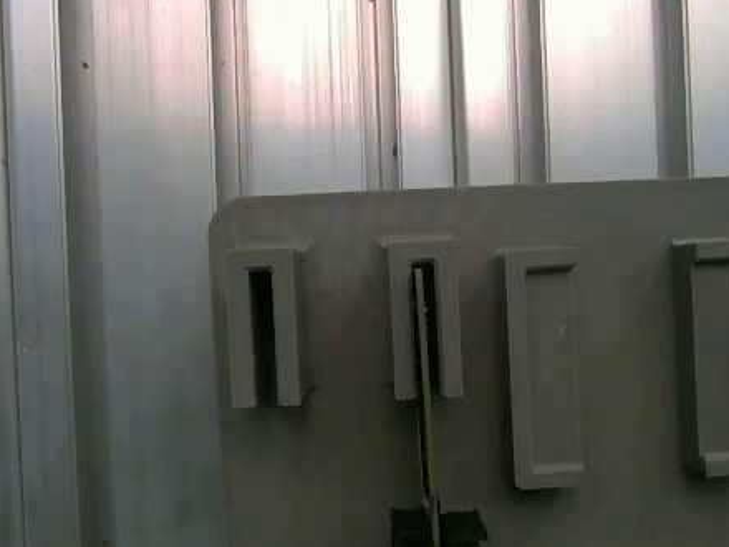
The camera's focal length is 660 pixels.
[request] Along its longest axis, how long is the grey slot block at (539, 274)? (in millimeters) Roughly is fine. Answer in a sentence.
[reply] The estimate for the length of the grey slot block at (539, 274) is 58 millimetres.
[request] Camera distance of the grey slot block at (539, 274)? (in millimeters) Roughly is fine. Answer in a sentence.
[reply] Measured from the camera, the grey slot block at (539, 274) is 160 millimetres away.
